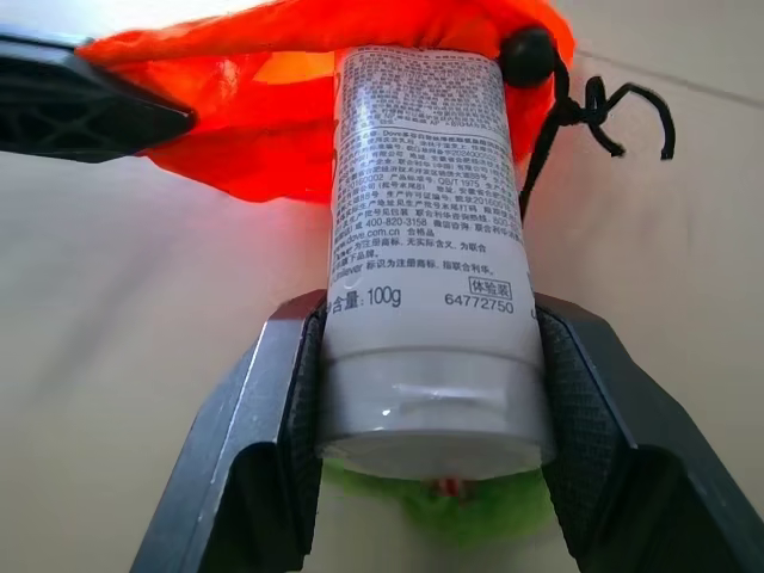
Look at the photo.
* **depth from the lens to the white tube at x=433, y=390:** 6.8 centimeters
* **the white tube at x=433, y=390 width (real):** 3.6 centimeters
